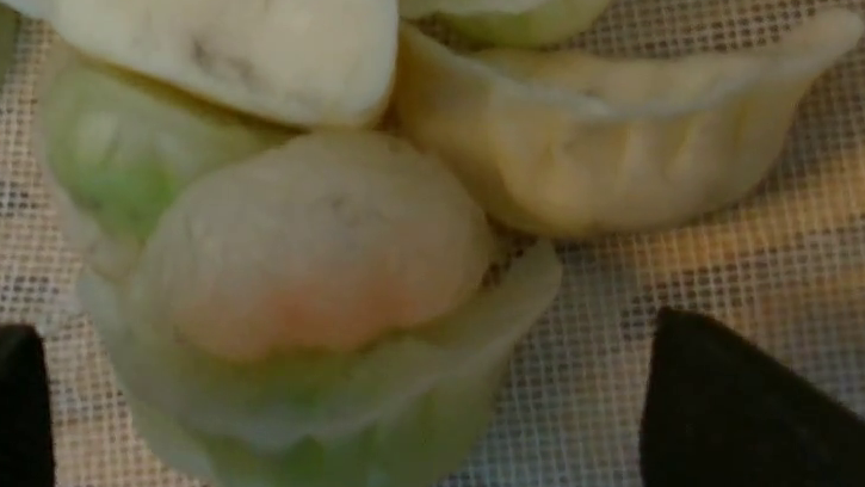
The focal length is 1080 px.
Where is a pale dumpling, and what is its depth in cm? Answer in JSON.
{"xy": [595, 145], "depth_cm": 11.7}
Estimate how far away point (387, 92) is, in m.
0.117
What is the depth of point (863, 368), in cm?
12.9
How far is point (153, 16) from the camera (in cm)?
12.8
